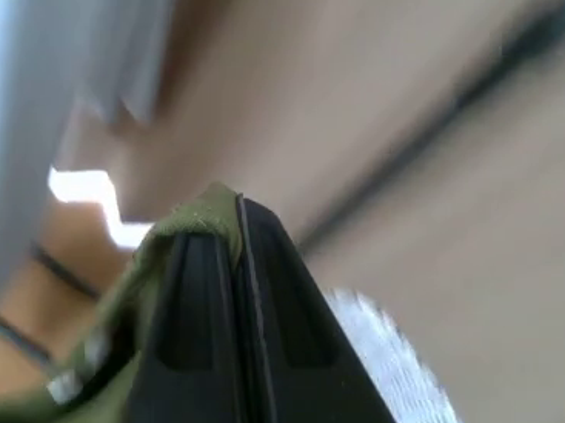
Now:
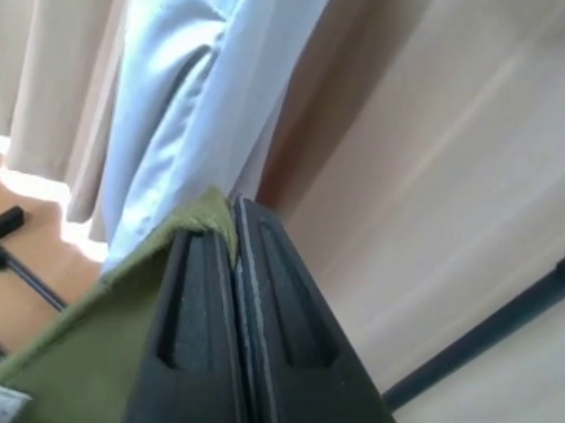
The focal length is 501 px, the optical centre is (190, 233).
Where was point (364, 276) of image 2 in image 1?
[274, 144]
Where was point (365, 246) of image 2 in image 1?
[275, 111]
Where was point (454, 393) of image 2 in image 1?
[361, 259]
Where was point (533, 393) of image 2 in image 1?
[432, 253]
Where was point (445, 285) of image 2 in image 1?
[354, 149]
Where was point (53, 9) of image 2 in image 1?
out of view
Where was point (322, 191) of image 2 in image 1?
[229, 50]
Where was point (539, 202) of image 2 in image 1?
[447, 50]
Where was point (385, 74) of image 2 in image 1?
out of view
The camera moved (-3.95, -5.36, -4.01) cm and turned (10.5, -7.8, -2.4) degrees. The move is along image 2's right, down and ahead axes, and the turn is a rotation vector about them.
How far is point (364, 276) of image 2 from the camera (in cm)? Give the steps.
Same point in image 1: (274, 144)
Lens distortion: small
Corrected for the turn = (274, 144) rotated by (-10.5, 7.8, 2.4) degrees = (346, 241)
Disparity in y = 241 − 276 = -35 px
Pixels from centre = 241 − 233 = 8 px
Depth = (focal length × move down − pixels from centre × move ahead) / disparity = (501 × (-5.36) − 8 × (-4.01)) / (-35) = (-2685.36 − (-32.08)) / (-35) = -2653.28 / (-35) = 75.8 cm
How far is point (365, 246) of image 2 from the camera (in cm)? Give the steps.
Same point in image 1: (275, 111)
Lens distortion: small
Corrected for the turn = (275, 111) rotated by (-10.5, 7.8, 2.4) degrees = (347, 208)
Disparity in y = 208 − 246 = -38 px
Pixels from centre = 208 − 233 = -25 px
Depth = (focal length × move down − pixels from centre × move ahead) / disparity = (501 × (-5.36) − (-25) × (-4.01)) / (-38) = (-2685.36 − 100.25) / (-38) = -2785.61 / (-38) = 73.3 cm
